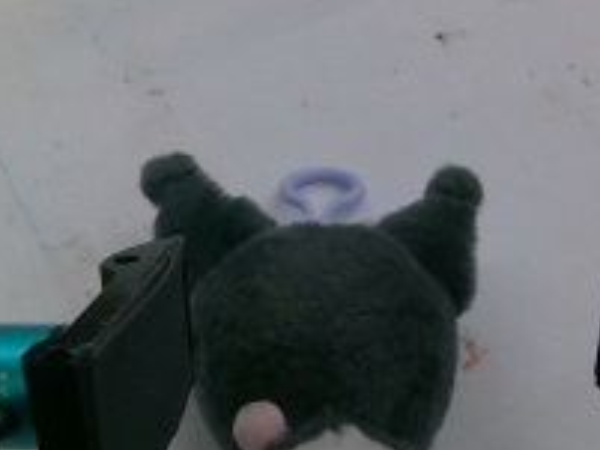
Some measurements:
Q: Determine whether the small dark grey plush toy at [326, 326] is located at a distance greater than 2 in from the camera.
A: Yes.
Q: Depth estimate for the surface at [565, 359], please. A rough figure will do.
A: The surface at [565, 359] sits about 18 cm away.
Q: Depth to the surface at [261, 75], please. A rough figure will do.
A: 25 cm or so.
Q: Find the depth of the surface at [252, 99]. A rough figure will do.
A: Maybe 24 cm.
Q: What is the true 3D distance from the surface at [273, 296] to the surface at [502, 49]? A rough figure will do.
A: The distance is about 17 cm.
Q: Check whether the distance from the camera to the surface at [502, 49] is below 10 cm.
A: No.
